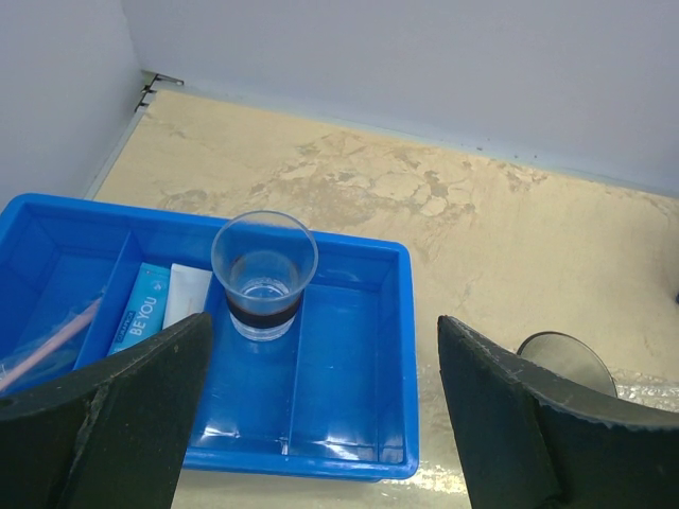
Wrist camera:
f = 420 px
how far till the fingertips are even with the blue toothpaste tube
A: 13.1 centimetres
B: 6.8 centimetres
A: 13.1 centimetres
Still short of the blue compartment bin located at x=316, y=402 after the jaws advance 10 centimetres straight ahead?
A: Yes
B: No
B: No
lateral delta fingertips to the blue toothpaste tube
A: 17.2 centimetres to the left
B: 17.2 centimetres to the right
A: 17.2 centimetres to the left
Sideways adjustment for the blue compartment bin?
1.8 centimetres to the left
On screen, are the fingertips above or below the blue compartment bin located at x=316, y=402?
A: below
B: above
B: above
